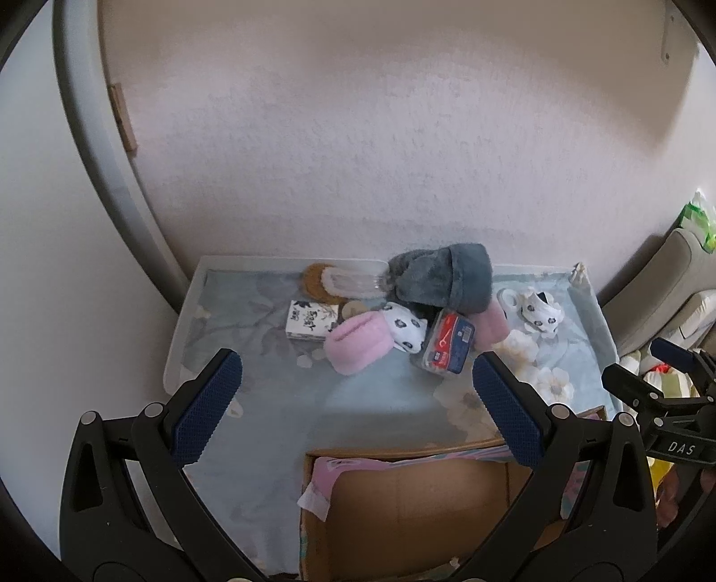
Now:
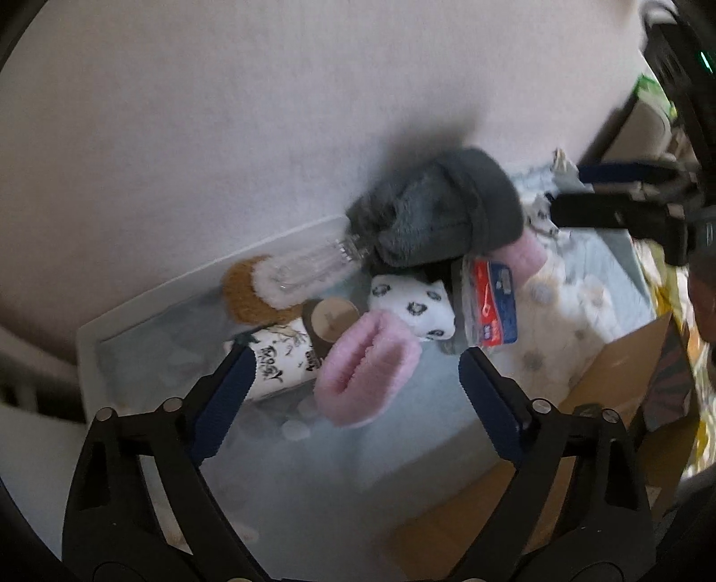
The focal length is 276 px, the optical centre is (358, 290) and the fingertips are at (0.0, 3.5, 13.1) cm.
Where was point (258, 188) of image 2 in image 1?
[341, 230]
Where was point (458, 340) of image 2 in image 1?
[419, 356]
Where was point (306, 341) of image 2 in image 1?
[335, 317]
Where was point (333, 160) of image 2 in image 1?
[387, 230]
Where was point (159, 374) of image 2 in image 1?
[242, 303]
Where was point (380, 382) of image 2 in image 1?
[357, 351]
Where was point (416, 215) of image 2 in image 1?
[417, 272]
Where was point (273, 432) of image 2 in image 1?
[291, 358]
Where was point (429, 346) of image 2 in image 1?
[403, 354]
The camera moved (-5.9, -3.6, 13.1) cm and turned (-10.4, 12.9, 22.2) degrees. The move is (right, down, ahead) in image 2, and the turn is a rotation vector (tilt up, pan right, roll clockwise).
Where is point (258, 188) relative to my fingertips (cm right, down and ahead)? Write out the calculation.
In image 1: (341, 230)
Lens distortion: too large to triangulate
Depth by eye ≈ 13.9 cm
Right of the camera ≈ -5.6 cm
Down from the camera ≈ -5.7 cm
Offset = (right, down, depth) − fingertips = (-5.6, -5.7, 13.9) − (0.0, 3.5, 13.1) = (-5.6, -9.2, 0.8) cm
Between the fingers? no
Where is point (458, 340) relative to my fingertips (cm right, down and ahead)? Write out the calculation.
In image 1: (419, 356)
Lens distortion: small
Without the rotation = (419, 356) rotated by (10.4, -12.9, -22.2) degrees = (367, 290)
Parallax in x = 367 − 458 = -91 px
Pixels from centre = 367 − 358 = 9 px
Depth = (focal length × move right − pixels from centre × move ahead) / parallax = (276 × (-5.9) − 9 × 13.1) / (-91) = (-1628.4 − 117.9) / (-91) = -1746.3 / (-91) = 19.2 cm
Right of the camera ≈ 7.4 cm
Down from the camera ≈ 3.7 cm
Offset = (right, down, depth) − fingertips = (7.4, 3.7, 19.2) − (0.0, 3.5, 13.1) = (7.4, 0.2, 6.1) cm
Between the fingers? no
